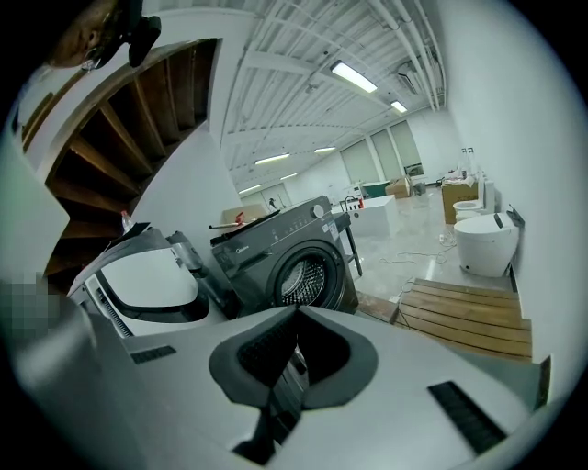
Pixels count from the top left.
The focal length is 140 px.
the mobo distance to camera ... Mobo not visible.
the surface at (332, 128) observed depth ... 3.81 m.
